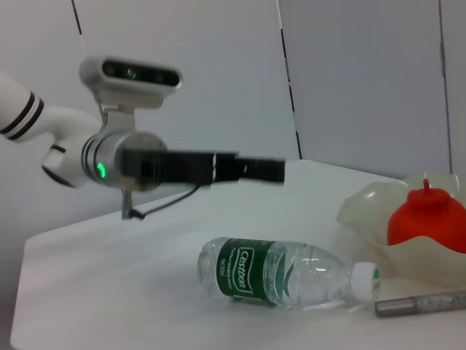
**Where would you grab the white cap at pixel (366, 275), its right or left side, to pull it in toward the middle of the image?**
Left

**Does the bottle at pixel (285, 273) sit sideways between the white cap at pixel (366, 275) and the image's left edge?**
Yes

